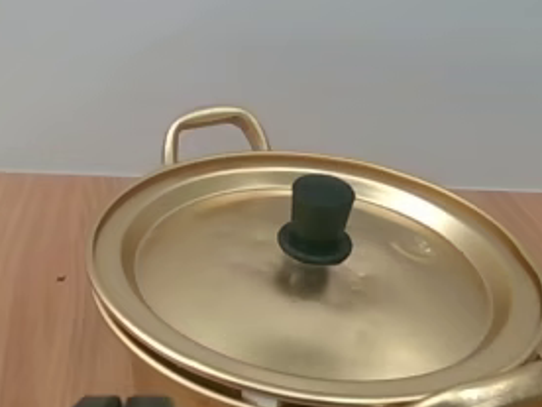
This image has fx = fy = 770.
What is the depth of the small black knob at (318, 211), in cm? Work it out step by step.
True size ≈ 3.2 cm
Endpoints: (311, 263), (324, 176)
Apparent size = √((324 − 311)² + (263 − 176)²) = 88 px
Distance from the camera = focal length × true size / apparent size = 770 × 3.2 / 88 = 28.0 cm
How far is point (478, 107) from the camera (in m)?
0.479
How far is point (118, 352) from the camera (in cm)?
34.9
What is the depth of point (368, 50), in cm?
45.7
